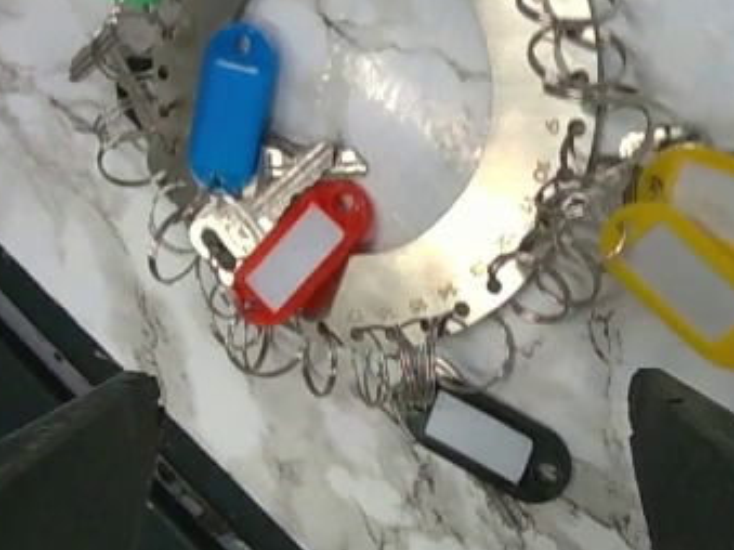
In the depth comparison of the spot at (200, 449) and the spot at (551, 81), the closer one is the spot at (551, 81).
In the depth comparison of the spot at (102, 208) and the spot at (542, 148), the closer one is the spot at (542, 148).
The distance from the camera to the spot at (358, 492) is 26.0 cm.
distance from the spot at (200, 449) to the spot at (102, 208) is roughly 9.0 cm
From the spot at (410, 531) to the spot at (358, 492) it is 2.0 cm.
